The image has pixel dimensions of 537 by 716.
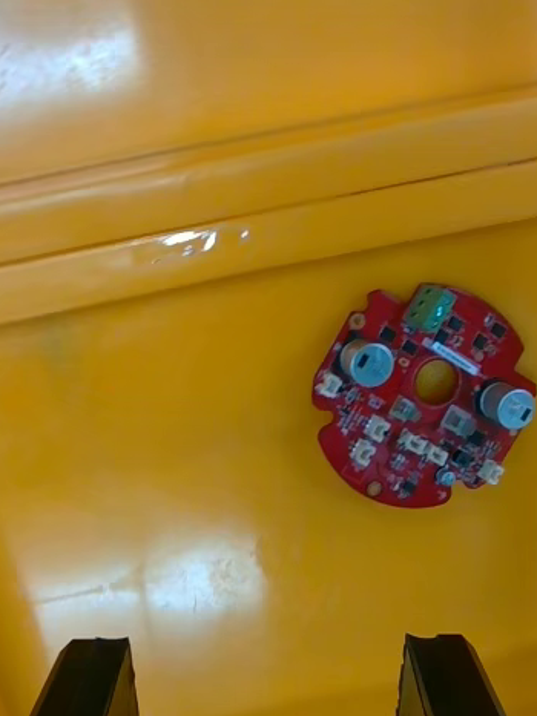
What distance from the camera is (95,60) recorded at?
201mm

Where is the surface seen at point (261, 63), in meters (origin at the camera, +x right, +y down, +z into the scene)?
(-0.002, -0.100, 0.206)

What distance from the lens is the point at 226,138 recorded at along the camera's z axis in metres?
0.213

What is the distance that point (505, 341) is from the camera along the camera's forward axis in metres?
0.242

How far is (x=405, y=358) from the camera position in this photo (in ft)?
0.774

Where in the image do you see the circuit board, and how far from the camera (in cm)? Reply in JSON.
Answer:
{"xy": [424, 414], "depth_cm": 24.1}

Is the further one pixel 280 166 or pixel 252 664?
pixel 252 664

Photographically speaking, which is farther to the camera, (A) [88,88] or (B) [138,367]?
(B) [138,367]

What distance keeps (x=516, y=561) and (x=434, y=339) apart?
12.6cm

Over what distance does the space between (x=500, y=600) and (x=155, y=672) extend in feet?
0.561

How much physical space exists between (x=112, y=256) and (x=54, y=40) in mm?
91

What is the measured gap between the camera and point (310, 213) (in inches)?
6.32

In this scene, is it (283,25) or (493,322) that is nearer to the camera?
(283,25)

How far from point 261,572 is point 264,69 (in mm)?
206

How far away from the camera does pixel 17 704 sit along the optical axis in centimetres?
28.4

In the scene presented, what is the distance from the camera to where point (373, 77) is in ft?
0.691

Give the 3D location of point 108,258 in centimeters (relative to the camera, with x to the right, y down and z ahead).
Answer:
(-4.2, -2.6, 15.9)

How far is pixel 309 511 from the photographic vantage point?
0.864 feet
